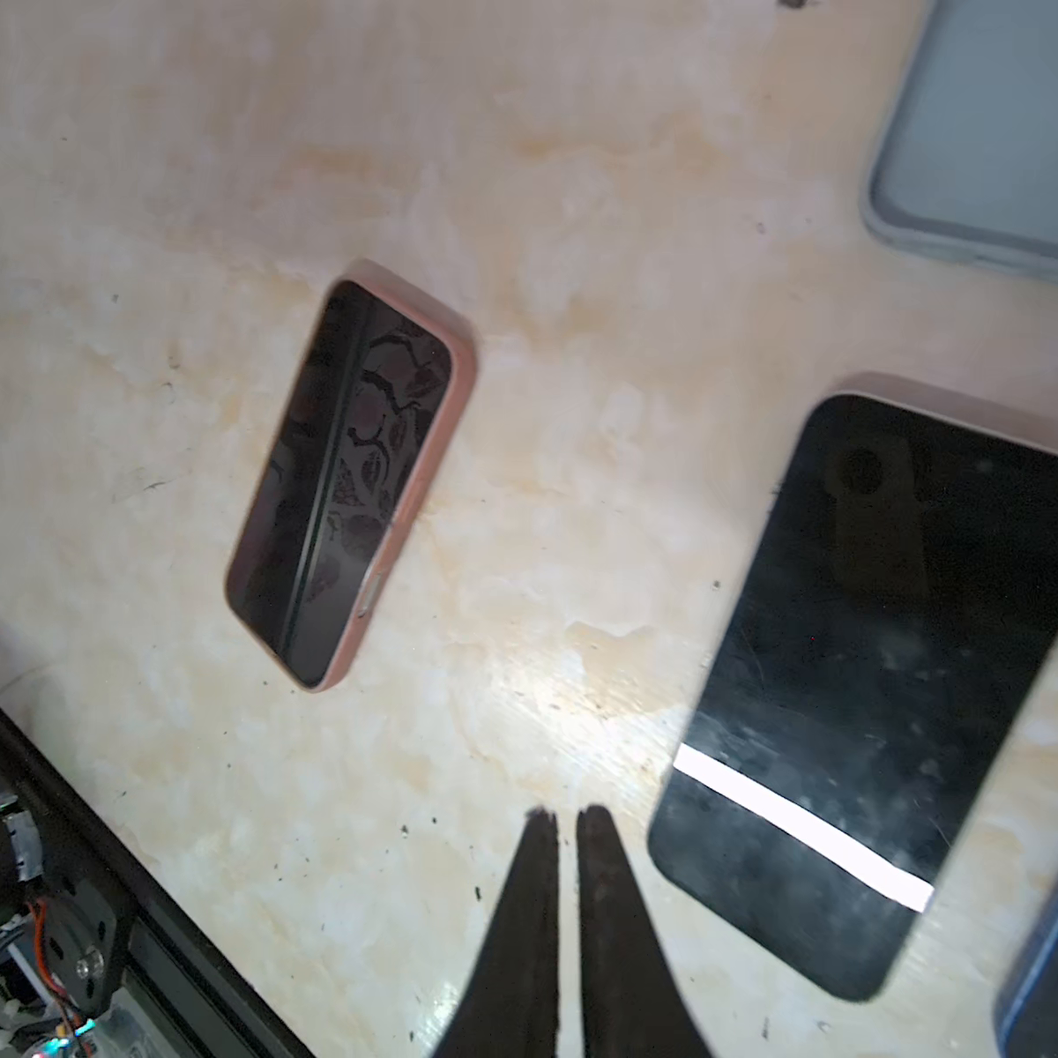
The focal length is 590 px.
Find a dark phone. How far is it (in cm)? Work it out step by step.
Location: (933, 538)
Endpoints: (737, 926), (978, 433)
Span in the image = sqrt((978 - 737)^2 + (926 - 433)^2) = 549 px
Actual span ≈ 14.4 cm
Depth = focal length * actual span / span in the image = 590 * 14.4 / 549 = 15.5 cm
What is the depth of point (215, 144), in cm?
27.8
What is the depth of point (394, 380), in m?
0.22
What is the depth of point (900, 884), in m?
0.15
